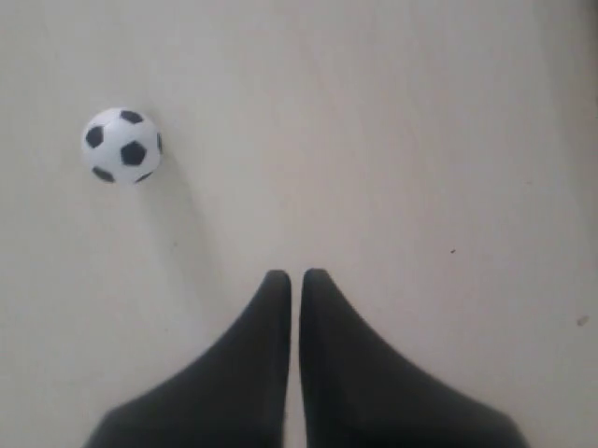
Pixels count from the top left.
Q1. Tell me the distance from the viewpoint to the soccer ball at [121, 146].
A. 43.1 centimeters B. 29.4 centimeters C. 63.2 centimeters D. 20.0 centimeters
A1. D

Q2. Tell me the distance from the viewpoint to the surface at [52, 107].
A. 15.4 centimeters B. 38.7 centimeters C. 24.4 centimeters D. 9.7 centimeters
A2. C

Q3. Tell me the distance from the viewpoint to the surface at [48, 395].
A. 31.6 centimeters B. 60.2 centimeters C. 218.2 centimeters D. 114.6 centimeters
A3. A

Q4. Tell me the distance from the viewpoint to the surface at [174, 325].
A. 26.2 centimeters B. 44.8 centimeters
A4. A

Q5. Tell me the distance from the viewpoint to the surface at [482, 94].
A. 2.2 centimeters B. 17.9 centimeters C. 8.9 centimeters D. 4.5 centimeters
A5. B

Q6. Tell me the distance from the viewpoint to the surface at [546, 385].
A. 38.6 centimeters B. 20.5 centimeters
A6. B

